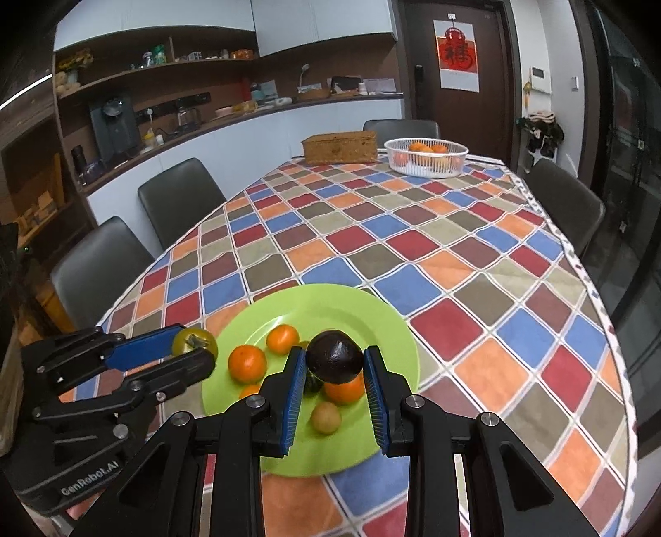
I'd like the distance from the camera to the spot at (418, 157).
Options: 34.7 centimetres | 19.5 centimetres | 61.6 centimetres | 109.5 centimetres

61.6 centimetres

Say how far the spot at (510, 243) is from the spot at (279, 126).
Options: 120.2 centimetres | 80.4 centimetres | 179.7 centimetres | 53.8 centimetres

179.7 centimetres

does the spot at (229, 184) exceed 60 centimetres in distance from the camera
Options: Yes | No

Yes

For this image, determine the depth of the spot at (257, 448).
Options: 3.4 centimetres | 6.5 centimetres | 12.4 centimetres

6.5 centimetres

